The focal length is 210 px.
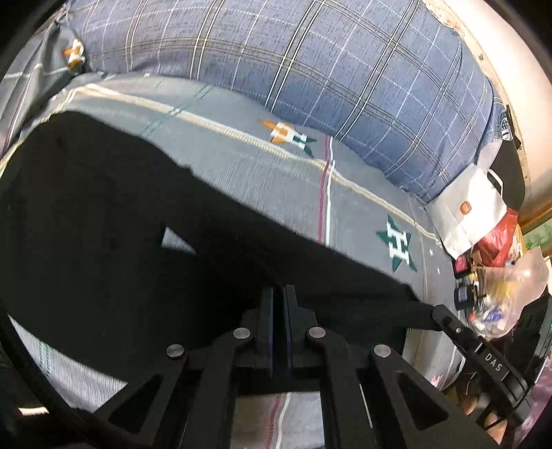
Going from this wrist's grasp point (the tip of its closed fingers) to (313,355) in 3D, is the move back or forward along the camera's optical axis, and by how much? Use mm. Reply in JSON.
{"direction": "back", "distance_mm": 64}

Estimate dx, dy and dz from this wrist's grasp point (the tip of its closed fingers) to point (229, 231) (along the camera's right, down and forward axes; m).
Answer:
(-0.041, -0.039, 0.058)

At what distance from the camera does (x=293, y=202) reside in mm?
239

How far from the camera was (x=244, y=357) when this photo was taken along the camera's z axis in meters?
0.066

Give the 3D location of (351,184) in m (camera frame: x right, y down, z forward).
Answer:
(0.120, -0.081, 0.312)

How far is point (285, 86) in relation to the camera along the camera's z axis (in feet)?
1.011

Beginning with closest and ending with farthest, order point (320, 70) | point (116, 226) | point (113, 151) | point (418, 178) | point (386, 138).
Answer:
1. point (116, 226)
2. point (113, 151)
3. point (320, 70)
4. point (386, 138)
5. point (418, 178)

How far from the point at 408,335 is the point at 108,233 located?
37.6 centimetres

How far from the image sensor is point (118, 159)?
0.170m

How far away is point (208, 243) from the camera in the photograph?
17.4cm

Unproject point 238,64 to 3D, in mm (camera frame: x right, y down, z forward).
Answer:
(-63, -295, 273)

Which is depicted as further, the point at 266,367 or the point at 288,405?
the point at 288,405

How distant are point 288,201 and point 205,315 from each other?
0.496ft

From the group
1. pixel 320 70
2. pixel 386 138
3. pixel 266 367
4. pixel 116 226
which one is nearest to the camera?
pixel 266 367

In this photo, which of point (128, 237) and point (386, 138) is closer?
point (128, 237)

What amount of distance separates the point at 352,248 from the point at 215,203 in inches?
6.62

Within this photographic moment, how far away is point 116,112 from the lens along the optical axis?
189 millimetres

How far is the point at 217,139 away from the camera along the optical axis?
0.238 meters

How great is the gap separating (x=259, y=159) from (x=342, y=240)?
142 mm

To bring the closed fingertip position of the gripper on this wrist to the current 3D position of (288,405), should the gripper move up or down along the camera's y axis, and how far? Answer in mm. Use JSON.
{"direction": "down", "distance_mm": 128}

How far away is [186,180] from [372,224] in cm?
25.3

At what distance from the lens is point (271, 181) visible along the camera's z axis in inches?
9.46

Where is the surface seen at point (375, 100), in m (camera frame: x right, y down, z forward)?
(0.192, -0.258, 0.310)

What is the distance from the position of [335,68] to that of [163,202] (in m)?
0.351

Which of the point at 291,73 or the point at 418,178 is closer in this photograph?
the point at 291,73

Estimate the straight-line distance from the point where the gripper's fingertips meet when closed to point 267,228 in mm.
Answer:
87

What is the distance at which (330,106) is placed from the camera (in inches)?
13.14
